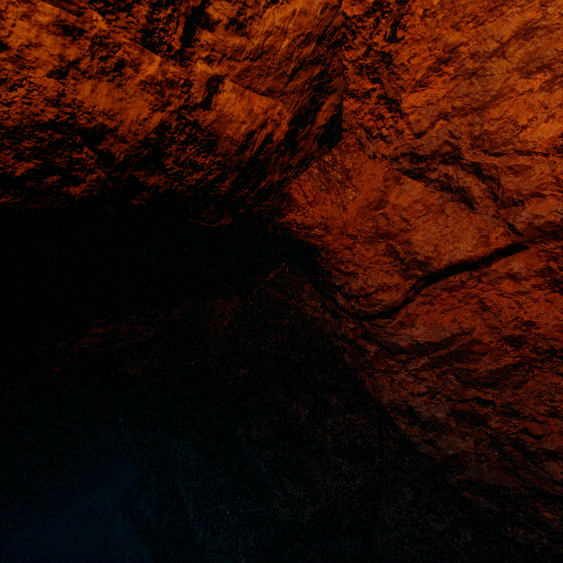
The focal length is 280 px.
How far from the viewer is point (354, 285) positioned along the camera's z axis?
6.71 ft

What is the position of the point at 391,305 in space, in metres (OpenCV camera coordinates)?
(0.75, 0.16, 1.91)

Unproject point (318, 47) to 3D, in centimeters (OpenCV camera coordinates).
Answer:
(19, -122, 146)

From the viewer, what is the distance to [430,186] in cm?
178

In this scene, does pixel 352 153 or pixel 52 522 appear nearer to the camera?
pixel 352 153

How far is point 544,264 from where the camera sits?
1.41 metres

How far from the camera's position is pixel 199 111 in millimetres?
1367

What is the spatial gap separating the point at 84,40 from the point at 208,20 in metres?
0.50

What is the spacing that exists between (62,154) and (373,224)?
1.73m

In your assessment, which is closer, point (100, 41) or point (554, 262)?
point (100, 41)

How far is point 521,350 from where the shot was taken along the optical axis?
1511 mm

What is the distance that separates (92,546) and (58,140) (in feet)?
28.0

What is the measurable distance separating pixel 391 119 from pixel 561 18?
0.73 meters

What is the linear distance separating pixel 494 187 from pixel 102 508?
917 cm

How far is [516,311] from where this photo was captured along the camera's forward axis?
1.50 metres

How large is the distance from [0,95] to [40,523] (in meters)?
7.51

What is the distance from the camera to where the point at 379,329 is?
6.63 ft

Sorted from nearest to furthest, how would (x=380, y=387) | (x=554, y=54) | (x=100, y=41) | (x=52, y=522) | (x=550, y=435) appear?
(x=100, y=41), (x=554, y=54), (x=550, y=435), (x=380, y=387), (x=52, y=522)

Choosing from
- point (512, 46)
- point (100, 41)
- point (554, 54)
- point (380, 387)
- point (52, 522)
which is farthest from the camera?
point (52, 522)

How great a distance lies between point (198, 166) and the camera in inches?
59.1

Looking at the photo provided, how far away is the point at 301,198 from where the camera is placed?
192 cm

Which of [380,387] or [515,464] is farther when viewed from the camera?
[380,387]

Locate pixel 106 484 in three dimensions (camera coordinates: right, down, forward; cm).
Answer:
(-376, 437, 606)
